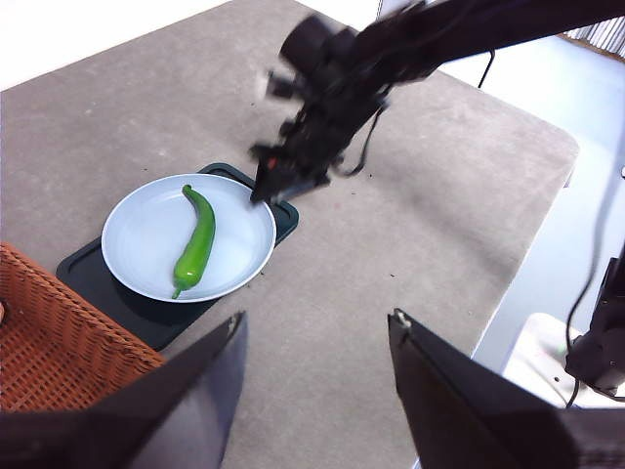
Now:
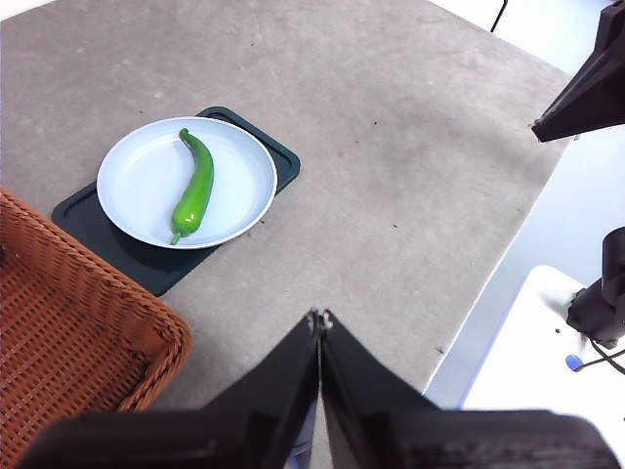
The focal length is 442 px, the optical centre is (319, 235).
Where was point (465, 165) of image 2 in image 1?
[458, 215]
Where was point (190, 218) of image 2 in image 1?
[192, 272]
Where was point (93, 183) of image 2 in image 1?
[97, 238]
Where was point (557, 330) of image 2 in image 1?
[556, 379]
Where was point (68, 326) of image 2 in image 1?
[69, 383]
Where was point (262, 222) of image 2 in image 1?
[262, 274]
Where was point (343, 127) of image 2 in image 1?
[339, 180]
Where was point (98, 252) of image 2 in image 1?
[100, 308]
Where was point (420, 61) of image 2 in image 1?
[412, 116]
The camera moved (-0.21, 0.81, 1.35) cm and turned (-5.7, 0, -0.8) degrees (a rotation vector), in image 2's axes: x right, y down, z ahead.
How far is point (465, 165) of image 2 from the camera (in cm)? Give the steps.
Same point in image 1: (458, 215)
Lens distortion: small
Corrected for the turn = (458, 215) rotated by (5.7, 0, 0.8) degrees = (460, 173)
Shift in y = 173 - 165 = 8 px, too small to triangulate
Estimated depth: about 64.0 cm
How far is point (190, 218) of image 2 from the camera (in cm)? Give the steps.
Same point in image 1: (192, 272)
Lens distortion: small
Corrected for the turn = (192, 272) rotated by (5.7, 0, 0.8) degrees = (192, 226)
Shift in y = 226 - 218 = 8 px, too small to triangulate
Estimated depth: about 48.9 cm
